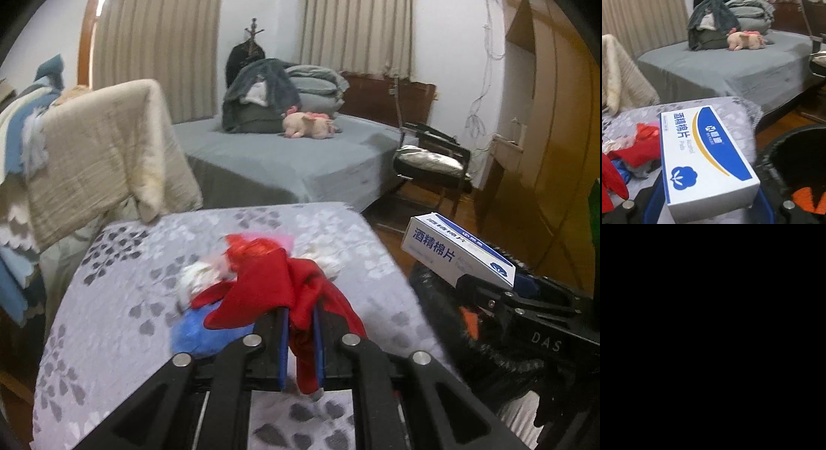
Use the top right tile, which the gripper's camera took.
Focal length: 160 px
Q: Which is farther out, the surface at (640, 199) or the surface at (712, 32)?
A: The surface at (712, 32).
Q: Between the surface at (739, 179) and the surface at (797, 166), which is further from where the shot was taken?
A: The surface at (797, 166).
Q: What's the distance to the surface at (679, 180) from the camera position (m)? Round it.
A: 0.08 metres.
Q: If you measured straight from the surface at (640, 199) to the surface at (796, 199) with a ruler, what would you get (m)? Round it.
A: 0.33 metres.
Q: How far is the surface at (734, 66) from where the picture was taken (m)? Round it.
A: 0.84 metres.
